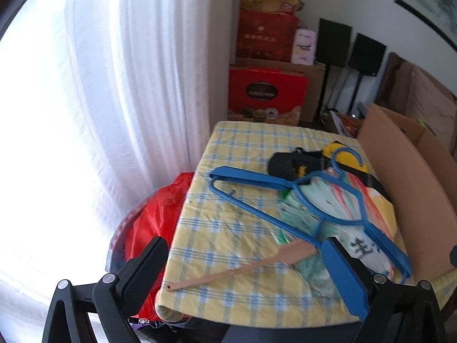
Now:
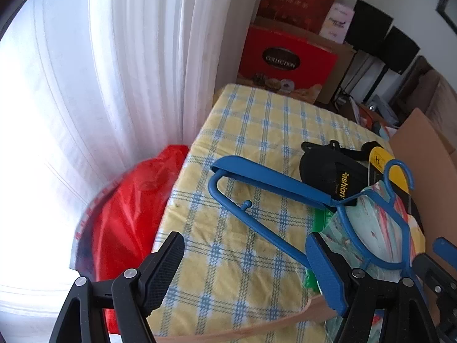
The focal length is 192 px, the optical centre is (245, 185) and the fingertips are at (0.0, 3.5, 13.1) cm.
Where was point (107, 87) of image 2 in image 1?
[132, 132]
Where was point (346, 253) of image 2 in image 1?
[304, 215]
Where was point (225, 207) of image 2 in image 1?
[219, 196]
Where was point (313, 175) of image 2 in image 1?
[277, 170]
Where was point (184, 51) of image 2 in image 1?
[182, 101]
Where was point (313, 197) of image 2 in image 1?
[273, 181]
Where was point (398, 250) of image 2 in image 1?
[357, 212]
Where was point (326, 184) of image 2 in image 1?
[285, 174]
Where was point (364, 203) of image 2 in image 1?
[318, 182]
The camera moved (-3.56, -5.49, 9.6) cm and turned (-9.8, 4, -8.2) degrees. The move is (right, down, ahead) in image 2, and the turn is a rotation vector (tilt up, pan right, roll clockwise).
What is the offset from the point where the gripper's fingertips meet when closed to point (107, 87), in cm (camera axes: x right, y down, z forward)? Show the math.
Same point in image 1: (132, 132)
Lens distortion: too large to triangulate
Estimated depth ~ 19.2 cm
Right of the camera ~ -19.5 cm
Down from the camera ~ -13.7 cm
Offset = (right, down, depth) - fingertips = (-19.5, -13.7, 19.2) - (0.0, 3.5, 13.1) = (-19.5, -17.2, 6.1) cm
Would closing now pinch that exact spot? no
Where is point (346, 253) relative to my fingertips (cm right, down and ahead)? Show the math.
Same point in image 1: (304, 215)
Lens distortion: too large to triangulate
Estimated depth ~ 14.5 cm
Right of the camera ~ 9.0 cm
Down from the camera ~ 6.1 cm
Offset = (right, down, depth) - fingertips = (9.0, 6.1, 14.5) - (0.0, 3.5, 13.1) = (9.0, 2.6, 1.4) cm
Would closing now pinch that exact spot? no
